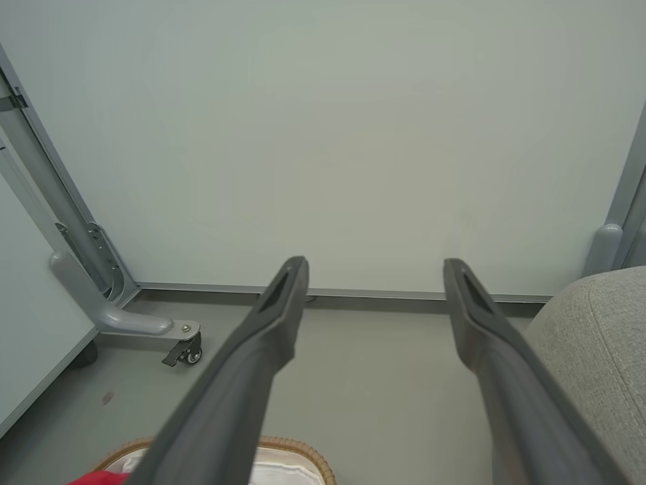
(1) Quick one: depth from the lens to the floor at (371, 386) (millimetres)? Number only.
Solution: 587
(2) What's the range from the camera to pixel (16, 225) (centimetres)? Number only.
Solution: 57.9
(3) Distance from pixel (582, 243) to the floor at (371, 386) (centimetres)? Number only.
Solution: 43.2
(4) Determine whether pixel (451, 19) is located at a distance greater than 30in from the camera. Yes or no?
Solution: no
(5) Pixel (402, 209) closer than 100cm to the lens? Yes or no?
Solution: yes
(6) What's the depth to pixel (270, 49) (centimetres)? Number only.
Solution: 47.1
